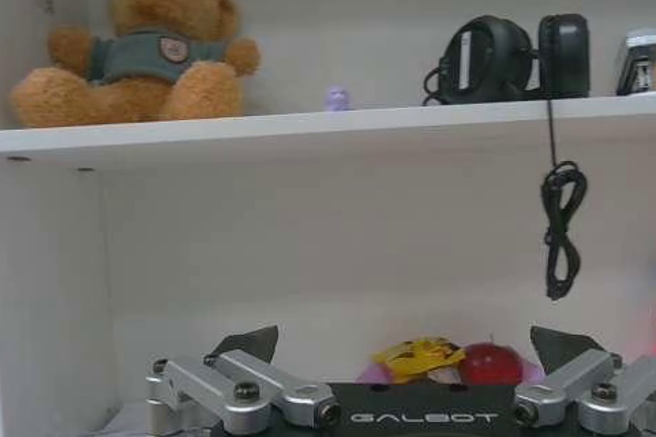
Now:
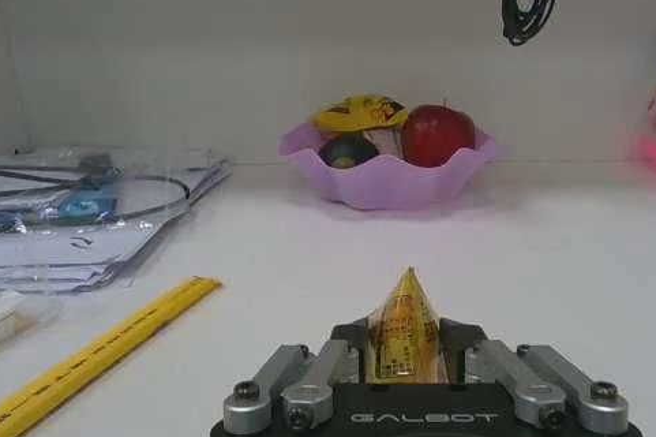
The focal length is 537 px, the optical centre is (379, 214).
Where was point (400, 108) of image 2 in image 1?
[457, 348]
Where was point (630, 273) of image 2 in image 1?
out of view
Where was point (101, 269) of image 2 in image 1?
out of view
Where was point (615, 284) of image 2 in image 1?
out of view
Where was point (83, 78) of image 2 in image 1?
[171, 337]
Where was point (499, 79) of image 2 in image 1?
[527, 307]
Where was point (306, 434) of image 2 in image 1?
on the gripper
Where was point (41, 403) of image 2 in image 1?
out of view
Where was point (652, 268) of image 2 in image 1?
out of view
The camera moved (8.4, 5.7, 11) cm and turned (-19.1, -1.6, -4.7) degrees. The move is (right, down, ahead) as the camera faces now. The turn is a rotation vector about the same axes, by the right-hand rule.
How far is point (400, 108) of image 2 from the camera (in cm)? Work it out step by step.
Same point in image 1: (457, 348)
Lens distortion: small
With the camera's turn undone = (457, 348) rotated by (19.1, 1.6, 4.7) degrees = (466, 173)
Disparity in x = 466 - 400 = 66 px
Pixels from centre = 466 - 379 = 87 px
Depth = (focal length · move right - pixels from centre · move ahead) / disparity = (537 · 8.4 - 87 · 11) / 66 = (4510.8 - 957) / 66 = 3553.8 / 66 = 53.8 cm
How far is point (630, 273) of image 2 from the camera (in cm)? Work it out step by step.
Same point in image 1: out of view, so can't triangulate
Depth by eye ≈ 37.5 cm
